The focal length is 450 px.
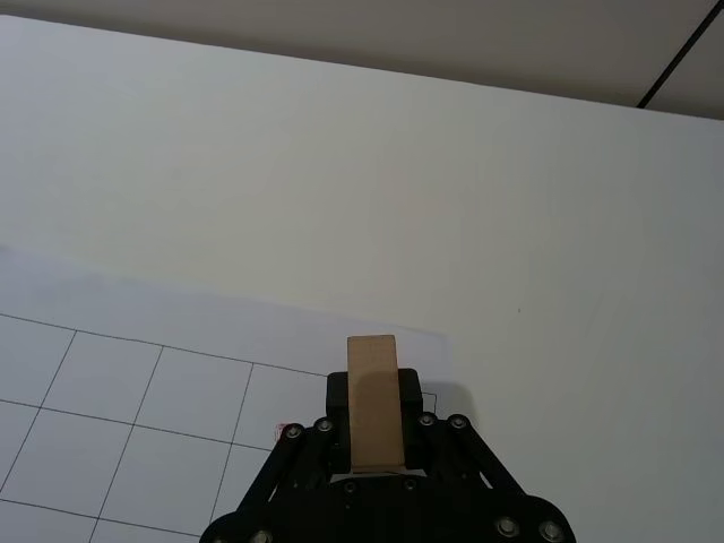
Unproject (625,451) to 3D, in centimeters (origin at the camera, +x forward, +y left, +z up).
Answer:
(18.1, -10.9, -7.4)

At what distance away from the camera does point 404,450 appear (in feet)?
0.484

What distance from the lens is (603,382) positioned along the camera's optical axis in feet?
0.627

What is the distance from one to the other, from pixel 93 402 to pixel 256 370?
0.063 metres

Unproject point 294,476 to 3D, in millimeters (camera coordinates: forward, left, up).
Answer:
(127, 19, -59)

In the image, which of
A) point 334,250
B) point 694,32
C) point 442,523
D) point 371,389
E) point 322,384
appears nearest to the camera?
point 442,523

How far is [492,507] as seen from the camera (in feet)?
0.363

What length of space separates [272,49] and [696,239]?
25.5 centimetres

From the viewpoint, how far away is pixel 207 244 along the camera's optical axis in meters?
0.202

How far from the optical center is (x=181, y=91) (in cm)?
23.2

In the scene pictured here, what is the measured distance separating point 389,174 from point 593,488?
16.2cm

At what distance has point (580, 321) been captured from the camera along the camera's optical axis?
0.658 ft

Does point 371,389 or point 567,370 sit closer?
point 371,389

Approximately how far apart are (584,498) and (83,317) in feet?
0.708

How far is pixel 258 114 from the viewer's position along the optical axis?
0.230 meters

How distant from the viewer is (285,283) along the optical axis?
198mm

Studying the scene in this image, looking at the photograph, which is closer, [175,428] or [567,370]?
[175,428]

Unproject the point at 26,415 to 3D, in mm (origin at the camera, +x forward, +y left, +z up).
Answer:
(168, 127, -55)

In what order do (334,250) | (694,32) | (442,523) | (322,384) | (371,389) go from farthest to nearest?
(694,32) → (334,250) → (322,384) → (371,389) → (442,523)

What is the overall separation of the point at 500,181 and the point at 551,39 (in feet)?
0.291

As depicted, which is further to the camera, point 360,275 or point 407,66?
point 407,66

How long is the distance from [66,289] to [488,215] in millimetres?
194

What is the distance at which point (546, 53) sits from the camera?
248 millimetres
